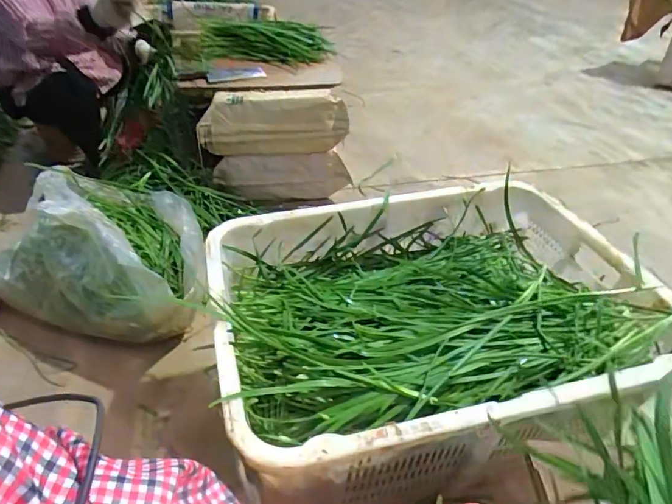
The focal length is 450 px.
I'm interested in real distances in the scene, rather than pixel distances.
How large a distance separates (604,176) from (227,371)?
1547mm

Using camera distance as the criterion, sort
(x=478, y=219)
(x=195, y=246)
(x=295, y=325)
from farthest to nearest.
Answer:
(x=195, y=246) > (x=478, y=219) > (x=295, y=325)

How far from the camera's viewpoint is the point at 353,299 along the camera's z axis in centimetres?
83.5

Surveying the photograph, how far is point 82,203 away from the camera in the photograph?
3.533ft

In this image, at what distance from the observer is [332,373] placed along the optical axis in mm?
626

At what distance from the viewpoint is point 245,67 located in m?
1.548

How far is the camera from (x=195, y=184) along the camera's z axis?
1.486 meters

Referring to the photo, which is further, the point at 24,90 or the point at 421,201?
the point at 24,90

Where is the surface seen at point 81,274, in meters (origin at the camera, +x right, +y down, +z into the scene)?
(-0.572, 0.050, 0.953)

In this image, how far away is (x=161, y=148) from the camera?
162.4cm

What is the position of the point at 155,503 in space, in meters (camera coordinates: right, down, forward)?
(-0.108, 0.151, 0.259)

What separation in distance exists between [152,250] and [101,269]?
144mm

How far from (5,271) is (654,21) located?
2.757m

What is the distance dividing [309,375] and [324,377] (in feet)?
0.069

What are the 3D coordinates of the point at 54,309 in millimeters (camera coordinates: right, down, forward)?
(-673, 138, 1009)

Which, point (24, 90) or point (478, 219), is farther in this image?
point (24, 90)

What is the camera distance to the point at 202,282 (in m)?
1.083

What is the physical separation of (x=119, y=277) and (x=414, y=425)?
2.332ft

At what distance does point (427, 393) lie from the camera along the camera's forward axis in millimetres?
625

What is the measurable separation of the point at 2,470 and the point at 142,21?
2025 mm

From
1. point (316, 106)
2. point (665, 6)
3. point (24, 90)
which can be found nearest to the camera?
point (316, 106)

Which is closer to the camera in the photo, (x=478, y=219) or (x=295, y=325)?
(x=295, y=325)

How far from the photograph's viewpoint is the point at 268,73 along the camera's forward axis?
5.251 ft
